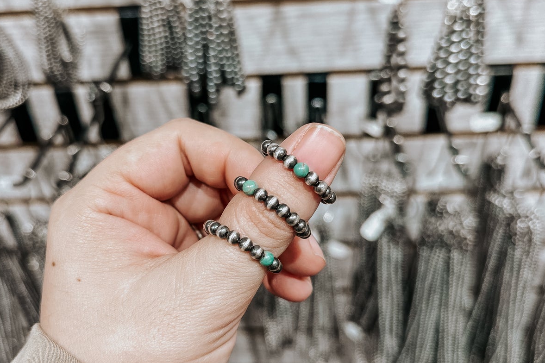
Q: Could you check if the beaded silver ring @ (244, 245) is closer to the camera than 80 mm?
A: no
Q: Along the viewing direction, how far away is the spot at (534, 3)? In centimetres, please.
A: The spot at (534, 3) sits about 25.6 cm away.
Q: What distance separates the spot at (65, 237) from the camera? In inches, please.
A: Close to 7.9 in.
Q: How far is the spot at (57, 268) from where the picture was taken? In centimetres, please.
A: It's about 19.8 cm away.
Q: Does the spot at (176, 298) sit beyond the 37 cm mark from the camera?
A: no
